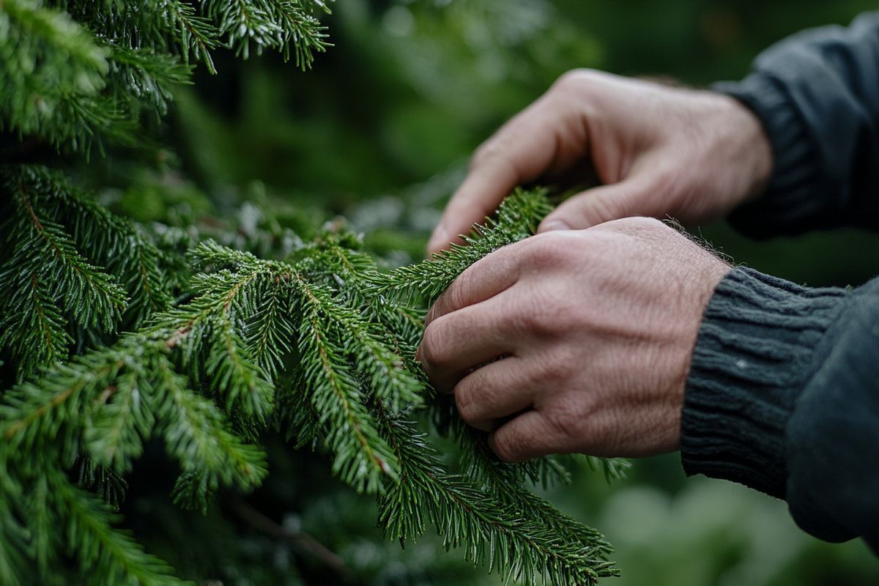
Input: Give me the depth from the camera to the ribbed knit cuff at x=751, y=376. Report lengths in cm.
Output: Seen from the camera, the ribbed knit cuff at x=751, y=376 lies at a depth of 30.4 cm.
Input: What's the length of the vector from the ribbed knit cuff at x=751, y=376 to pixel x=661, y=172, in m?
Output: The distance separating the ribbed knit cuff at x=751, y=376 and pixel x=661, y=172 is roughly 0.169 m.
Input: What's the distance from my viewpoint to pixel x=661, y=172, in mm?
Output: In this image, the depth of pixel x=661, y=172 is roughly 441 mm.
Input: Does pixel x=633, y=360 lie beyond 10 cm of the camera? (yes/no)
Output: Yes.
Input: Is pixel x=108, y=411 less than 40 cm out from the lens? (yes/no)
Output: Yes.
